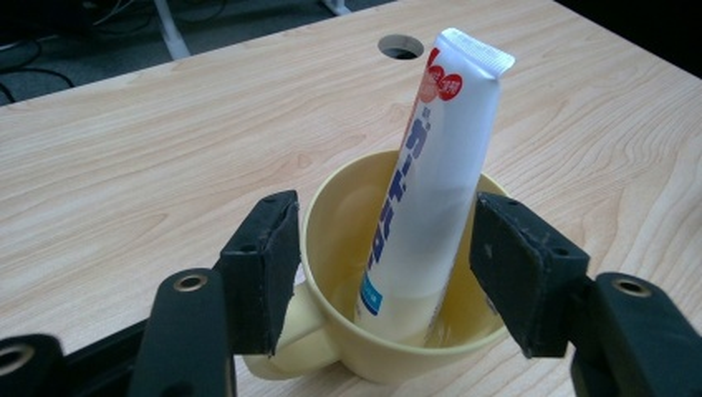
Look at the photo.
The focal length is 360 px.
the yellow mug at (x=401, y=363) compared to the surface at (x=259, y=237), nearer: The surface at (x=259, y=237).
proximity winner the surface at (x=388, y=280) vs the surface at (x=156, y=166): The surface at (x=388, y=280).
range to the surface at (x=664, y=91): 37 cm.
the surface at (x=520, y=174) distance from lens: 29 cm.
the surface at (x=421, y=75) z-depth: 36 cm.
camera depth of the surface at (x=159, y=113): 30 cm.
